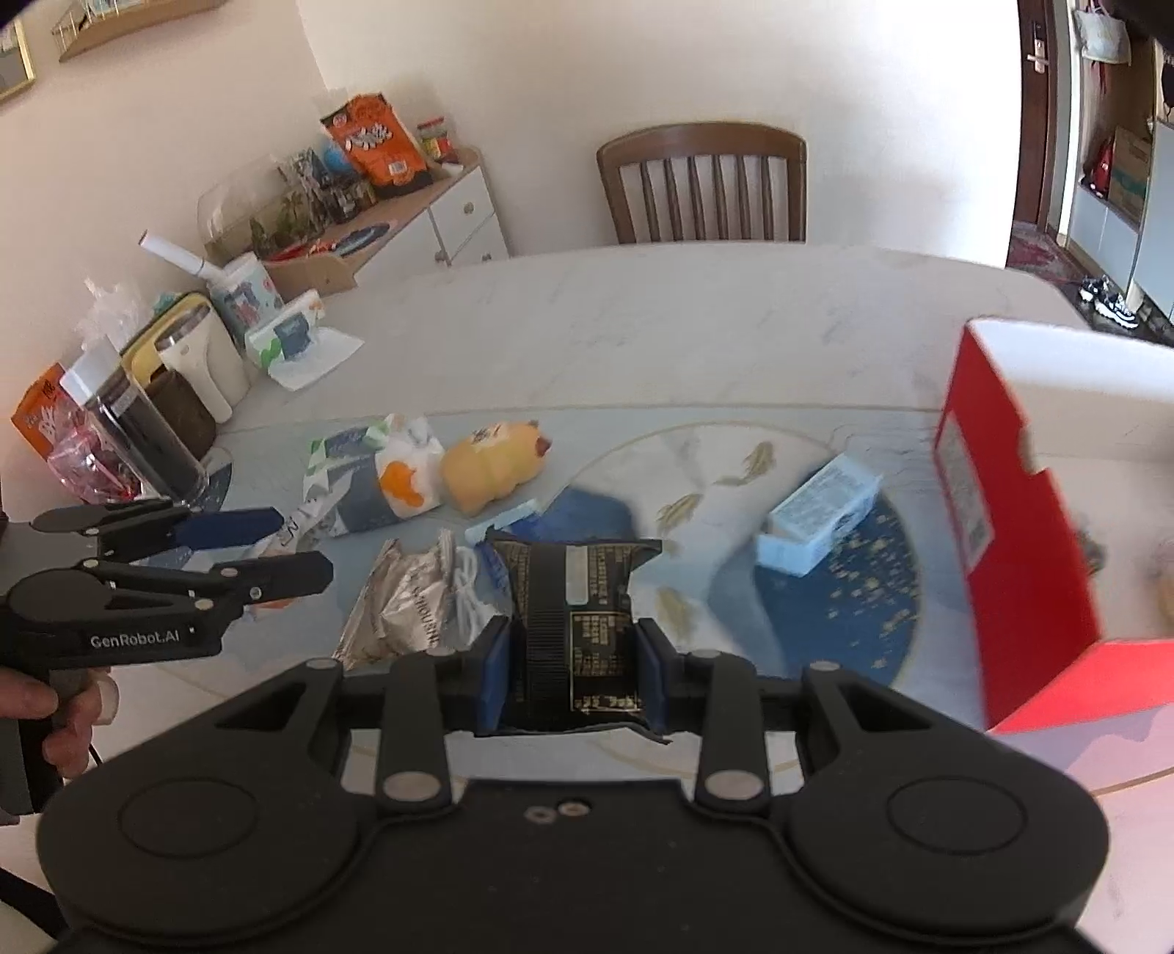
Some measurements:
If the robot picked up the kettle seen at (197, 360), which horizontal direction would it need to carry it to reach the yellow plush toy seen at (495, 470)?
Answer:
Right.
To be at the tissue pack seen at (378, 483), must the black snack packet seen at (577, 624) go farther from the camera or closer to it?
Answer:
Farther.
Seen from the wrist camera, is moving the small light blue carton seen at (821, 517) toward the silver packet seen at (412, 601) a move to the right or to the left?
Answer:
Left.
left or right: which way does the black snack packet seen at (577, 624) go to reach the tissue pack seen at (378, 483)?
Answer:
Left.
